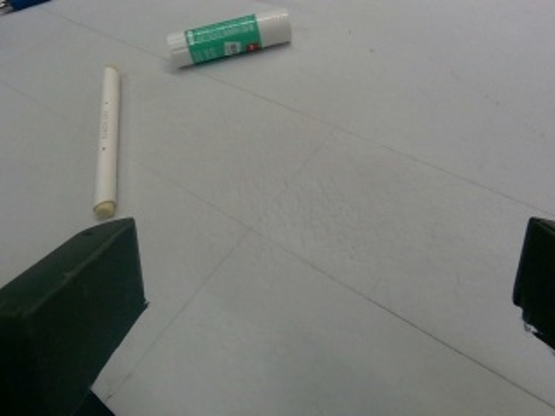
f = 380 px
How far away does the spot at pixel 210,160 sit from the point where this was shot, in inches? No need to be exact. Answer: 10 inches
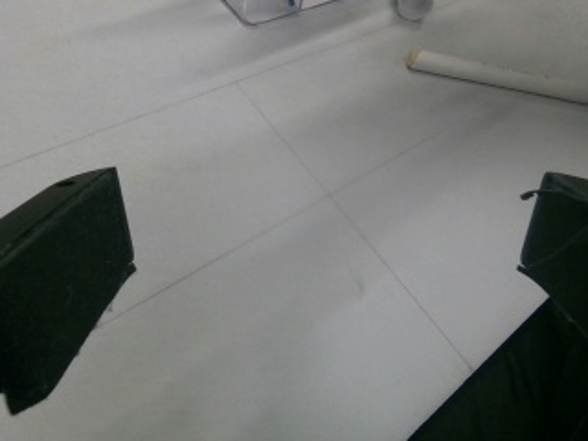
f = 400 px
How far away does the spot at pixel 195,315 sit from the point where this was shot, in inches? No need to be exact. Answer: 7 inches
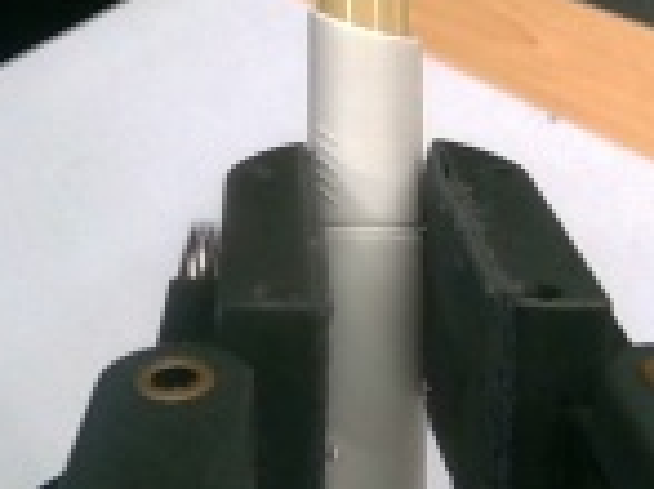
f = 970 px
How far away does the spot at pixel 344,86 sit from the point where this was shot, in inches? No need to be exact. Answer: 4 inches
